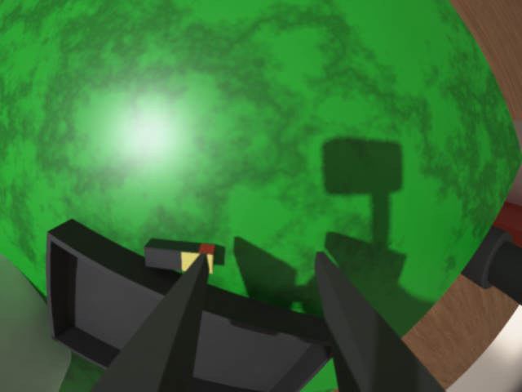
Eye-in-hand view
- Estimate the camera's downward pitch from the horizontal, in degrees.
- About 77 degrees.
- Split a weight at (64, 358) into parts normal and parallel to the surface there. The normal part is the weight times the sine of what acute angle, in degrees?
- About 6 degrees.
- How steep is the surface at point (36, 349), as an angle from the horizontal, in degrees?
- About 85 degrees.
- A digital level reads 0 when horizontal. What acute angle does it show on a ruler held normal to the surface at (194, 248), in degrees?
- About 1 degree.
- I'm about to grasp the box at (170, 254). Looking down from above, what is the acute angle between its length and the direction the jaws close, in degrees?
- About 7 degrees.
